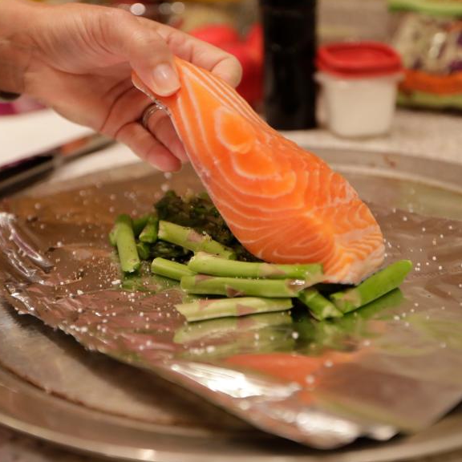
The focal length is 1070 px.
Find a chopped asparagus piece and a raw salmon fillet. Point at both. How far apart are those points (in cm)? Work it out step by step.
Chopped asparagus piece: at (253, 269), depth ≈ 55.7 cm
Raw salmon fillet: at (269, 184), depth ≈ 56.2 cm
Offset across the image ≈ 4.5 cm
Depth offset = 56.2 - 55.7 = 0.5 cm
Distance = √(offset across the image² + depth offset²) = √(4.5² + 0.5²) = 4.5 cm
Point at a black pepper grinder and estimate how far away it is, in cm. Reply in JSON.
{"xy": [289, 42], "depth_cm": 81.2}
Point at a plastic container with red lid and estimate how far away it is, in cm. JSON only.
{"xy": [358, 87], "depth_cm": 79.1}
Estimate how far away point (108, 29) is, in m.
0.597
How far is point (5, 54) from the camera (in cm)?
67.4
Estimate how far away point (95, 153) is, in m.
0.795
